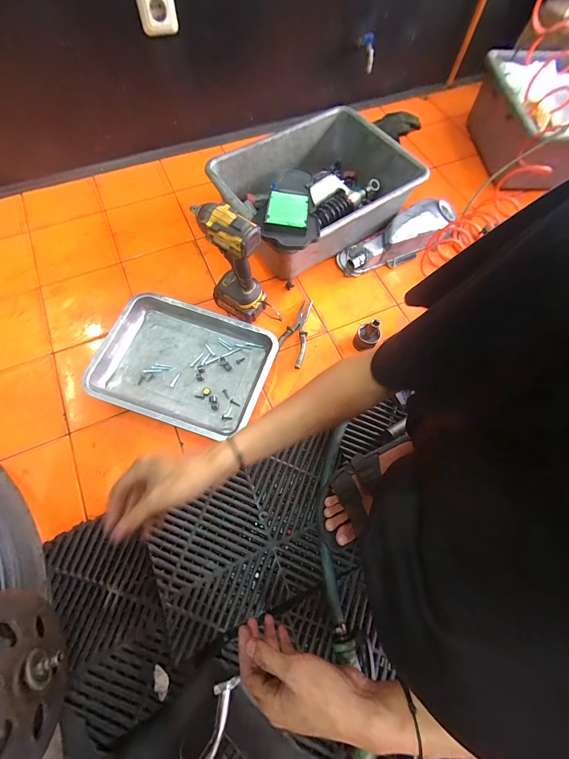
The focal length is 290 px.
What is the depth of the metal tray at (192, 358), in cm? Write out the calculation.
Opposite edges: (105, 337), (261, 392)
True size parallel to the image plane ~ 36.0 cm
Apparent size = sqrt((261 - 105)**2 + (392 - 337)**2) = 165 px
Depth = focal length * true size / apparent size = 290 * 36.0 / 165 = 63.3 cm
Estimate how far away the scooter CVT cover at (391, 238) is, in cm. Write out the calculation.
Opposite edges: (345, 275), (450, 204)
True size parallel to the image plane ~ 33.7 cm
Apparent size = sqrt((450 - 345)**2 + (275 - 204)**2) = 127 px
Depth = focal length * true size / apparent size = 290 * 33.7 / 127 = 77.0 cm
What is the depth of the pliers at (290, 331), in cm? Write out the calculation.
Opposite edges: (306, 300), (295, 369)
True size parallel to the image plane ~ 16.7 cm
Apparent size = sqrt((306 - 295)**2 + (369 - 300)**2) = 70 px
Depth = focal length * true size / apparent size = 290 * 16.7 / 70 = 69.2 cm
